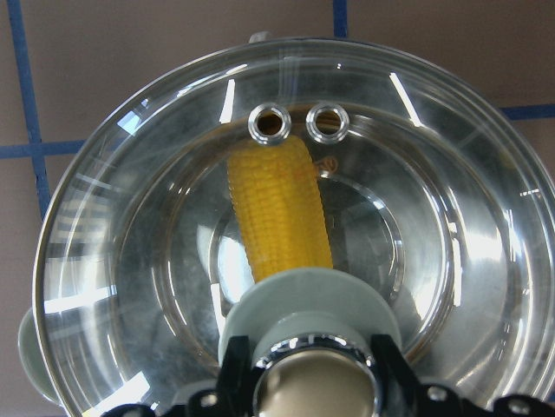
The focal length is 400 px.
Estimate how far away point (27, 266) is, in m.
0.331
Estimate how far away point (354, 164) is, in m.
0.256
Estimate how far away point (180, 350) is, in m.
0.240
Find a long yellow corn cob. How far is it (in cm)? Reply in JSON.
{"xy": [276, 200], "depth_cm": 22.0}
